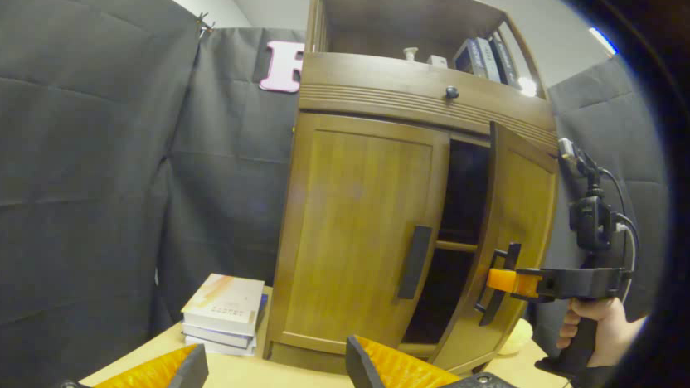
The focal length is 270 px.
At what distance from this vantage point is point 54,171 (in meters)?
0.450

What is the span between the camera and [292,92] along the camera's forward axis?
1.084 metres

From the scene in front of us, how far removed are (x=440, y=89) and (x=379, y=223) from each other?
0.268m

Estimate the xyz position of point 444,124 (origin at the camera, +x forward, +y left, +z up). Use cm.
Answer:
(38.7, -16.2, 12.2)

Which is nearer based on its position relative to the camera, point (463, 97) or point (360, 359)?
point (360, 359)

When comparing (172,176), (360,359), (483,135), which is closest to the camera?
(360,359)

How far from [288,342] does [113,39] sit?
129.1 cm

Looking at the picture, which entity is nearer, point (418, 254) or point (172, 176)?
point (418, 254)

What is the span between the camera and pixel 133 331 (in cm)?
71.8

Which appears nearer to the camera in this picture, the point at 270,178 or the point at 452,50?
the point at 452,50

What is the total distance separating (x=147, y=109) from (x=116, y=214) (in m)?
0.508

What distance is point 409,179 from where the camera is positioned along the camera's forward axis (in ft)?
1.284

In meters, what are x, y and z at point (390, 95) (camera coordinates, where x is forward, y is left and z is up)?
(0.393, -0.080, 0.174)

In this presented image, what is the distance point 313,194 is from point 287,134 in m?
0.745

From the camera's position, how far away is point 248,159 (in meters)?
1.020

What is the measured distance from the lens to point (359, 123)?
39.1cm

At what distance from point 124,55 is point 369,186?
109.8cm

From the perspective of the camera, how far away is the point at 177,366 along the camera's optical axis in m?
0.085

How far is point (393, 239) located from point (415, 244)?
0.120 ft

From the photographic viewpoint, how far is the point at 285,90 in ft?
3.568

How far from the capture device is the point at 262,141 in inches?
40.85

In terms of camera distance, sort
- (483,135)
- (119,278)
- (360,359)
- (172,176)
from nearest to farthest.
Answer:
(360,359), (483,135), (119,278), (172,176)

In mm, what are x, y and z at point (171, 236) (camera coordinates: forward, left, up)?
(939, 732, -204)
